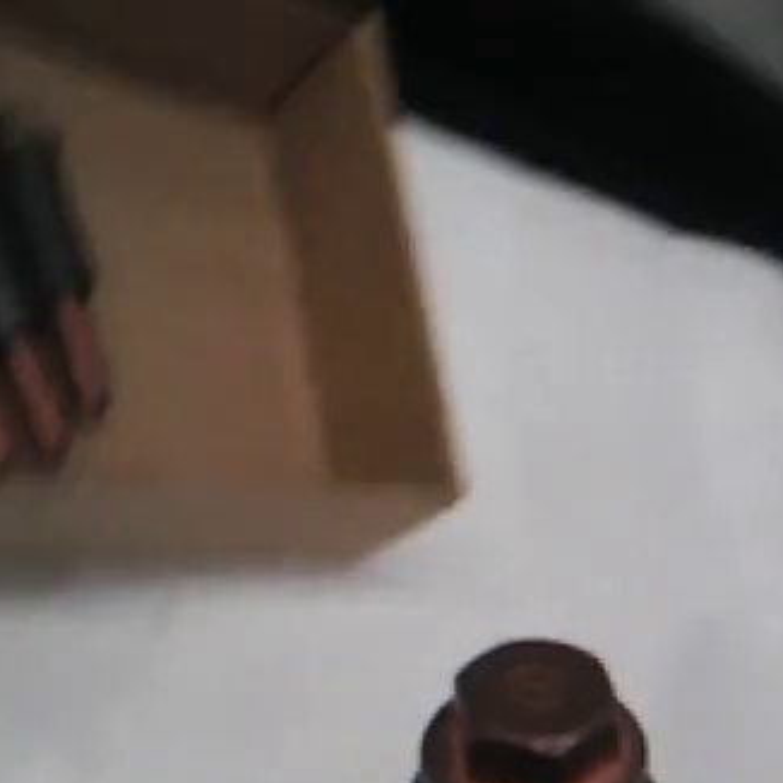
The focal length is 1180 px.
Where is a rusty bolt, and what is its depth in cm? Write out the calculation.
Location: (539, 707)
Edge pixels: (462, 722), (620, 722)
Span in the image = 620 - 462 = 158 px
Real span ~ 1.3 cm
Depth = focal length * real span / span in the image = 1180 * 1.3 / 158 = 9.7 cm
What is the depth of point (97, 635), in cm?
29.7
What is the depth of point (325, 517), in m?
0.316
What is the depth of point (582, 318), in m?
0.488
